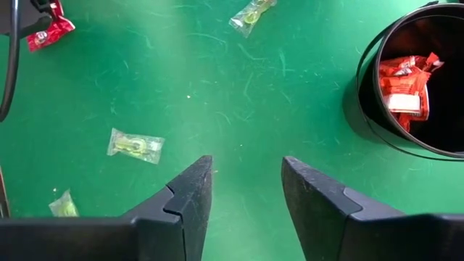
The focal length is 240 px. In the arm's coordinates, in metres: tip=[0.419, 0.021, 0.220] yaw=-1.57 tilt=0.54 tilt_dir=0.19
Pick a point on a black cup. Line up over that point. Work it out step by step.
Black cup: pixel (448, 87)
Spot straight below the gripper: (255, 169)
Gap right in the picture ≈ 0.235 m
Gap up in the picture ≈ 0.099 m
Picture right, in the arm's axes = (cos(yaw), sin(yaw)) = (cos(-1.57), sin(-1.57)) = (0.001, -1.000)
Picture up, in the arm's axes = (-sin(yaw), cos(yaw)) = (1.000, 0.001)
Move = gap right * picture right + gap up * picture up = 0.235 * (0.001, -1.000) + 0.099 * (1.000, 0.001) = (0.099, -0.235) m
New position = tip + move = (0.419, 0.021) + (0.099, -0.235) = (0.518, -0.214) m
Distance to move = sqrt(0.099^2 + (-0.235)^2) = 0.255 m
Lined up already (within 0.02 m)? 0.255 >= 0.02, so no
